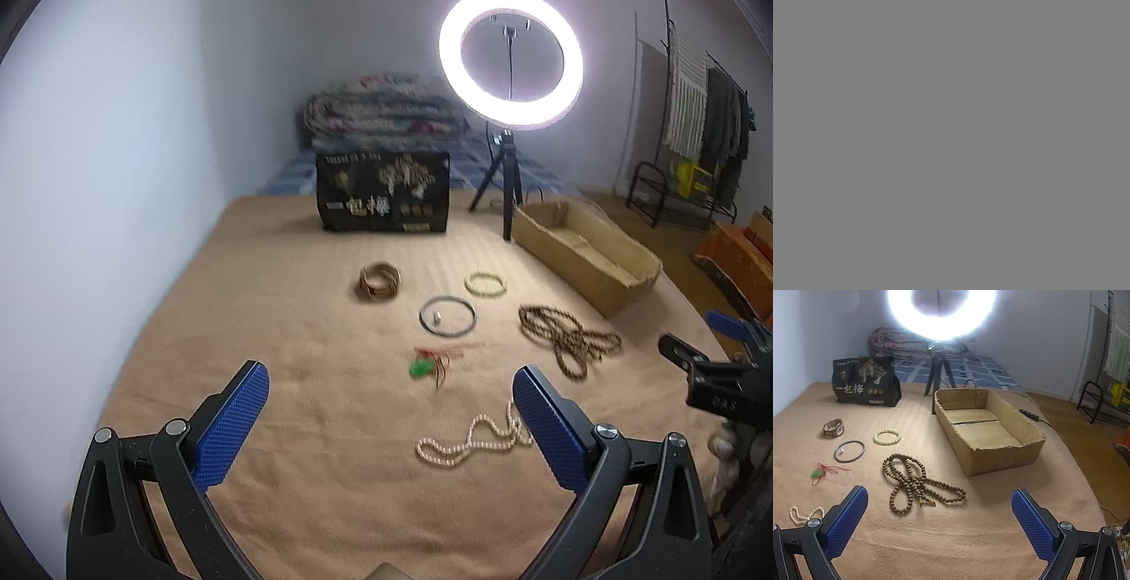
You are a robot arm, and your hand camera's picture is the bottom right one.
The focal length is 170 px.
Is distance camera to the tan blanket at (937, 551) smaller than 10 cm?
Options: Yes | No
No
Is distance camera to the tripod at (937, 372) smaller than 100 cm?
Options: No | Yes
Yes
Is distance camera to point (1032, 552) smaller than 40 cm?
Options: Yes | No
Yes
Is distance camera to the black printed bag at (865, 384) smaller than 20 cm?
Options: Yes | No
No
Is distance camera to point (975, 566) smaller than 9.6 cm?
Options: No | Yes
No
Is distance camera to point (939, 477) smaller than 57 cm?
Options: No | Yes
Yes
